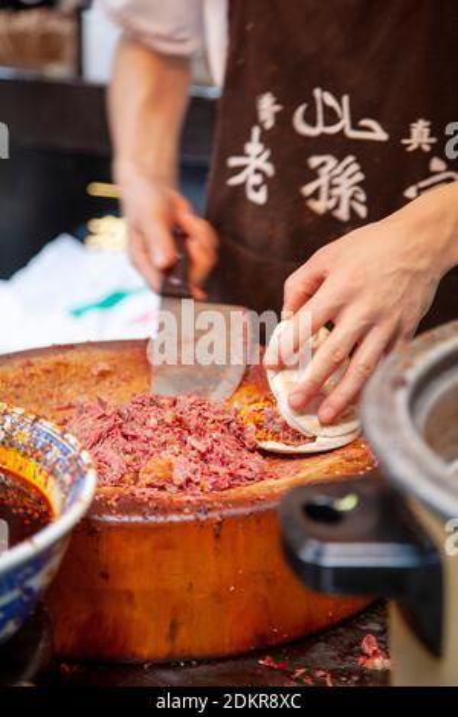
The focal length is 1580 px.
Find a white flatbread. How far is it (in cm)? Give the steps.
Pixel: (310, 414)
Edge pixels: (283, 322), (322, 449)
Size in the image = √((322 - 283)² + (449 - 322)²) = 133 px
Physical size ≈ 12.1 cm
Distance = focal length · physical size / size in the image = 1580 · 12.1 / 133 = 143.7 cm
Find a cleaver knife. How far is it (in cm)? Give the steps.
Pixel: (197, 339)
Edge pixels: (174, 231), (211, 398)
Size in the image = √((211 - 174)² + (398 - 231)²) = 171 px
Physical size ≈ 17.8 cm
Distance = focal length · physical size / size in the image = 1580 · 17.8 / 171 = 164.5 cm
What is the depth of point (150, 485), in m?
1.34
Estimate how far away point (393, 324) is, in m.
1.40
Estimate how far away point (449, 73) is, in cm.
167.9
